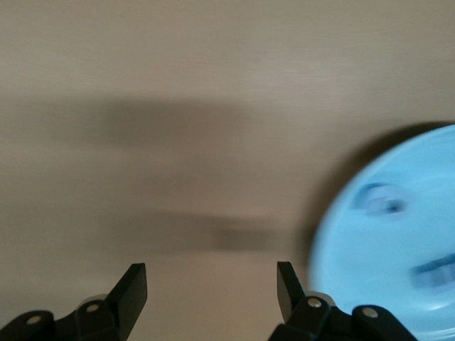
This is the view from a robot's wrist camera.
How far must the jaws travel forward to reach the level of the blue plate at (382,252)? Tell me briefly.
That'd be 1.6 in.
Should the TCP slide left or right to align with the blue plate at (382,252)? Tell me briefly.
From what I can see, right.
